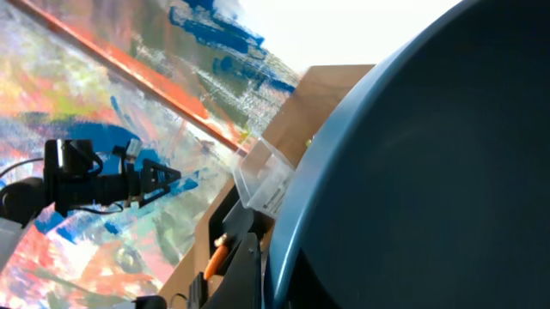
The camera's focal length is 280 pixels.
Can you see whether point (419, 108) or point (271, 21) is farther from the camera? point (271, 21)
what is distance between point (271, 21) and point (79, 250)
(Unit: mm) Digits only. 1150
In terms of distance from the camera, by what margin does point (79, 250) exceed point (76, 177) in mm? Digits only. 592
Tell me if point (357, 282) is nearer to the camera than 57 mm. No
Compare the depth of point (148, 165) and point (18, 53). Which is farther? point (18, 53)
